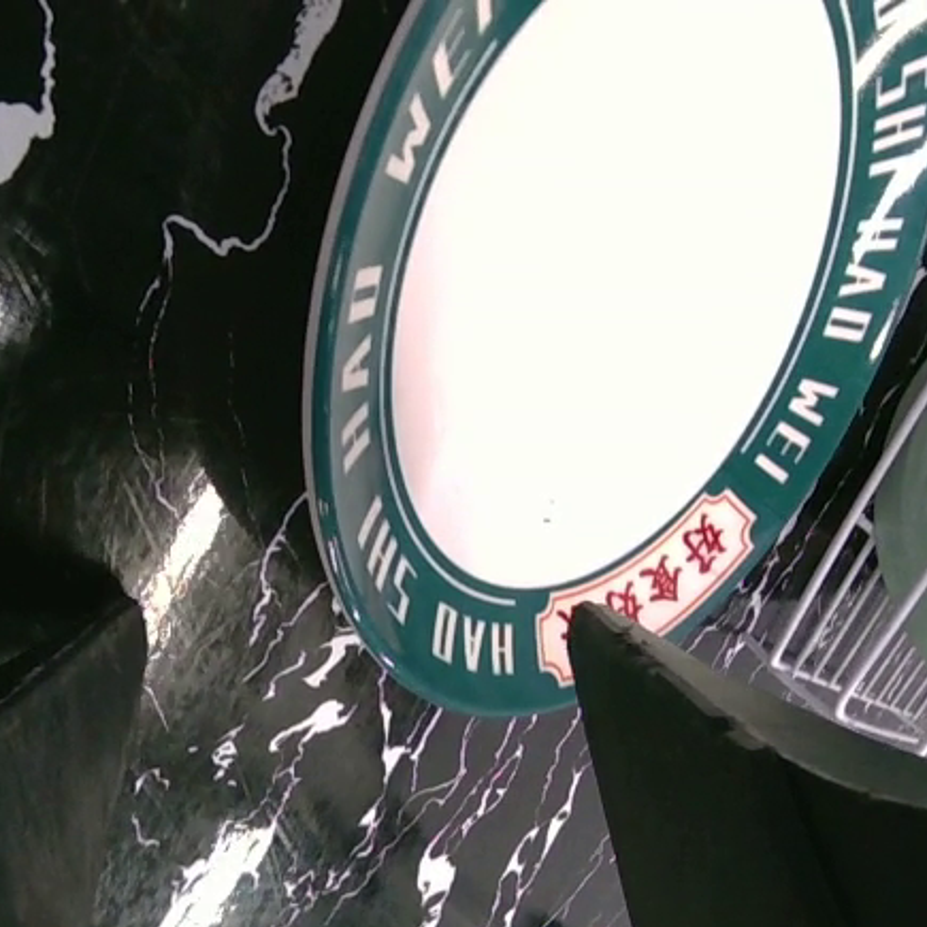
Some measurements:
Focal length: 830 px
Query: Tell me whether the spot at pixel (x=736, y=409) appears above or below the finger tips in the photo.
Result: Above
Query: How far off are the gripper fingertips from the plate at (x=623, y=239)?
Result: Around 10.2 centimeters
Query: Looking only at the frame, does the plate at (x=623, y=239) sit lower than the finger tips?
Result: No
